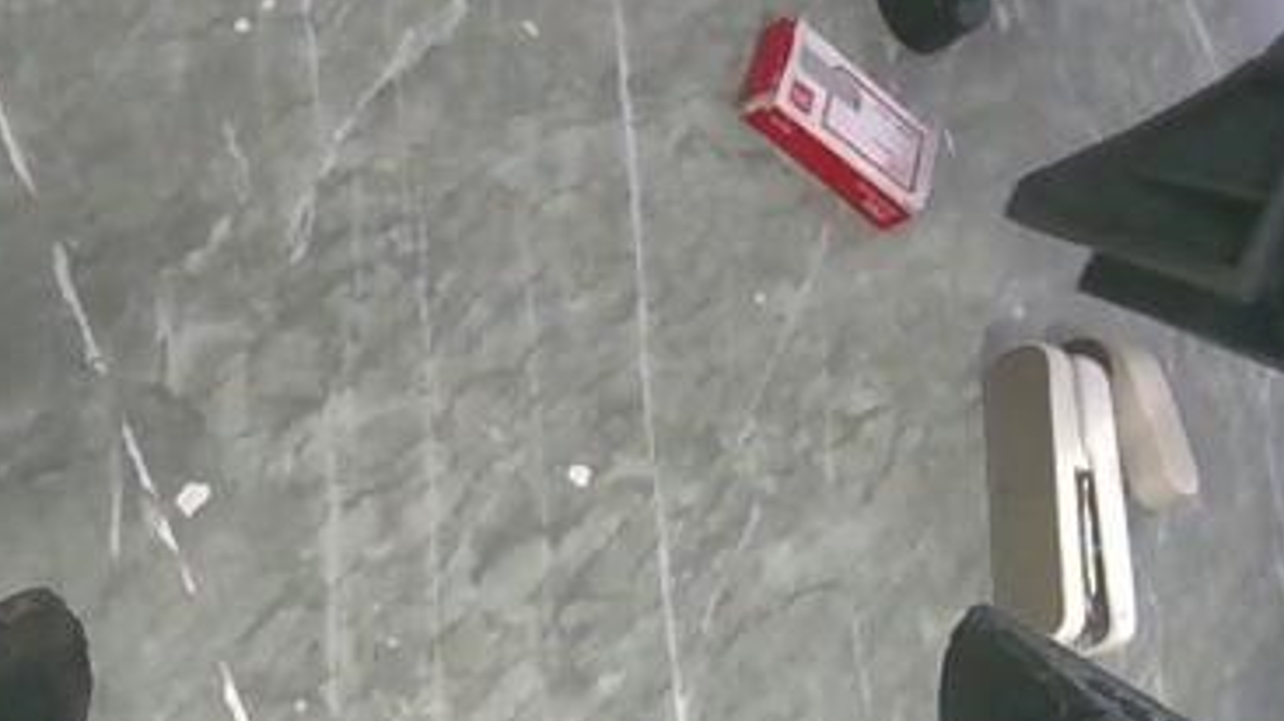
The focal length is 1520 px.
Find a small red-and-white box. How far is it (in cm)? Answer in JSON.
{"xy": [834, 120], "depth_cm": 48.9}
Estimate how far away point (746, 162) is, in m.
0.481
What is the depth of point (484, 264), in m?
0.408
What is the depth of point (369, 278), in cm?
38.5
